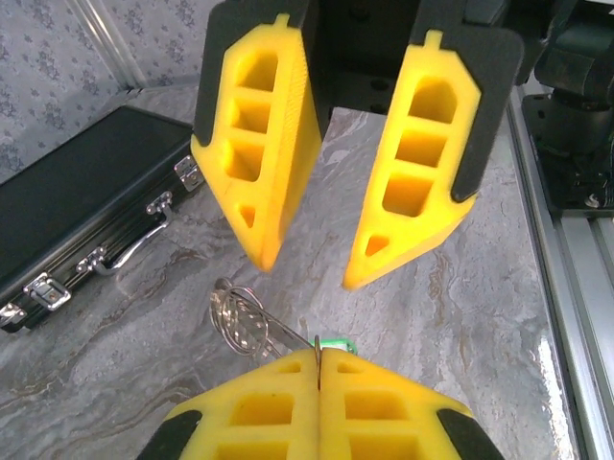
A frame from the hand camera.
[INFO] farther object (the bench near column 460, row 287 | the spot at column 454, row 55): the bench near column 460, row 287
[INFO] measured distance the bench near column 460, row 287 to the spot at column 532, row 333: 6 cm
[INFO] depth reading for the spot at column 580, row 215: 35 cm
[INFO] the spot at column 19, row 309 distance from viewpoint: 36 cm
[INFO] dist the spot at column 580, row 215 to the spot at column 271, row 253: 36 cm
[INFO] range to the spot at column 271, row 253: 11 cm
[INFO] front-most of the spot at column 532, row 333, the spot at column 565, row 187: the spot at column 532, row 333
